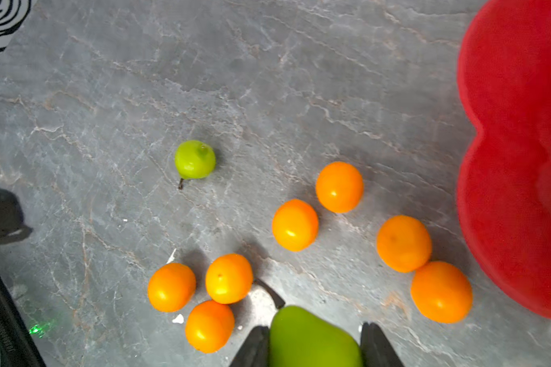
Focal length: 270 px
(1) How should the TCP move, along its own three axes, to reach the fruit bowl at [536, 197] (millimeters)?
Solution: 133 millimeters right; 8 millimeters up; 82 millimeters forward.
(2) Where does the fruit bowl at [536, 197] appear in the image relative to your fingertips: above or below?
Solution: Above.
